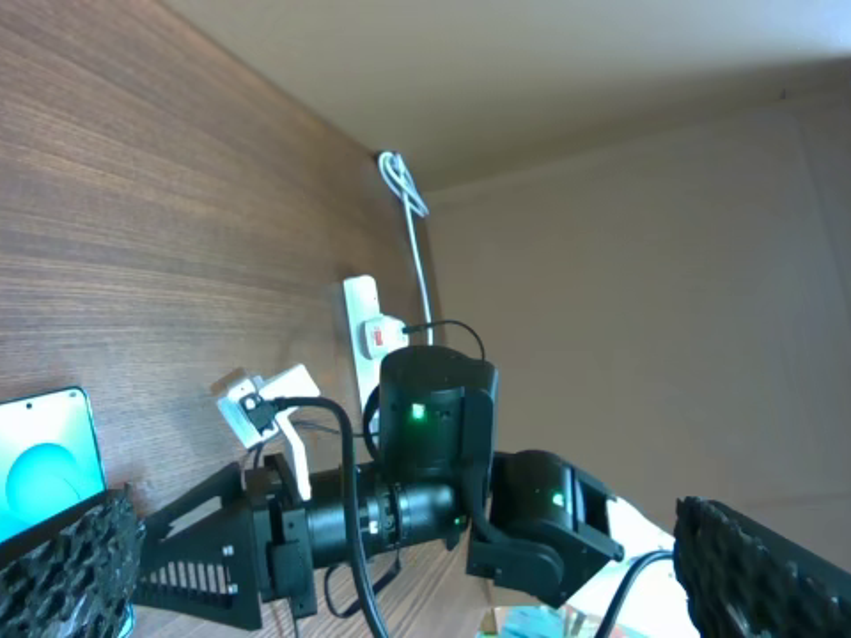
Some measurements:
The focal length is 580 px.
Before grasping the phone, does the gripper need to go left?
yes
How far ahead of your fingertips is the phone, counting only the way the gripper faces? (in cm)
15.9
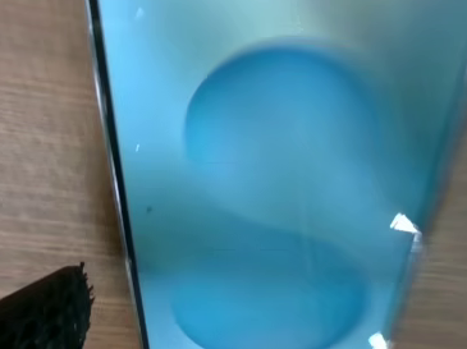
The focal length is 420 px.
How far ahead of your fingertips is the phone, counting only the way the gripper faces? (in cm)
0.8
